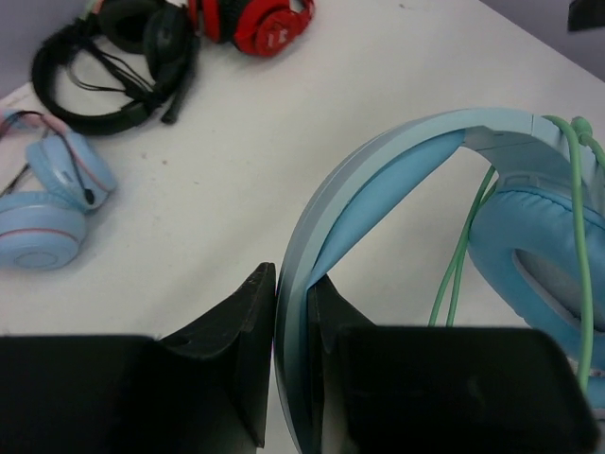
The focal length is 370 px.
Q: When you look at this picture and think about how far things are from the camera, which would you say is nearer, pixel (125, 273) or pixel (438, 41)?
A: Pixel (125, 273), it seems.
Q: Can you tell how far pixel (416, 162) is from the camera (meters)?
A: Around 0.133 metres.
Q: Which is at less depth: pixel (477, 130) or pixel (107, 323)?
A: I'd say pixel (477, 130).
Q: How much distance lies between pixel (125, 273) and pixel (118, 320), point to point (meters)?
A: 0.048 metres or so.
Q: Compute the depth of pixel (388, 65) in camera coordinates. (Unit: meters)
A: It's about 0.512 metres away.
Q: how far is it pixel (107, 323) to pixel (477, 130)
(Unit: meters)
A: roughly 0.374 metres
